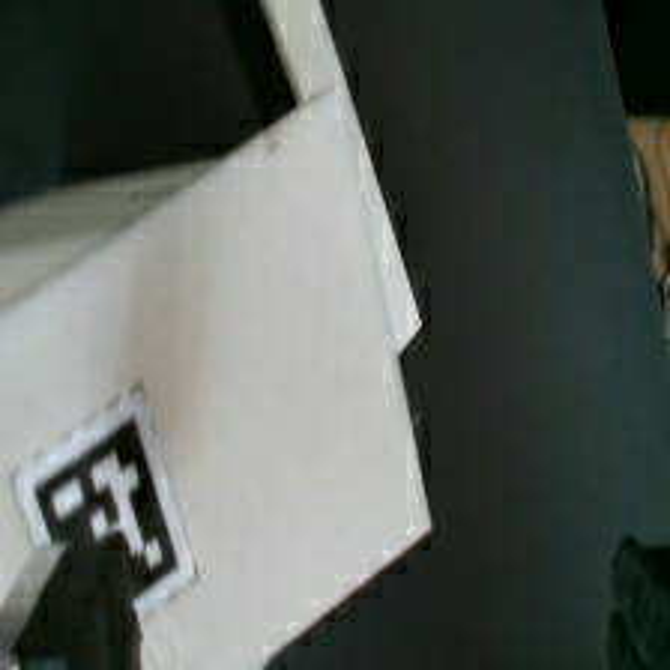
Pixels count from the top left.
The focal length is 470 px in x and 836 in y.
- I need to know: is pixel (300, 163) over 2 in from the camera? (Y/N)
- Y
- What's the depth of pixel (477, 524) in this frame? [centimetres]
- around 30.7 cm
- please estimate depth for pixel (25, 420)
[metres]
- around 0.086 m
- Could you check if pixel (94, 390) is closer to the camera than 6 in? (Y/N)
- Y
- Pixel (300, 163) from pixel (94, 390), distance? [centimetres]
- around 4.5 cm
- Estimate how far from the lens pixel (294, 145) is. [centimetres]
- around 8.8 cm
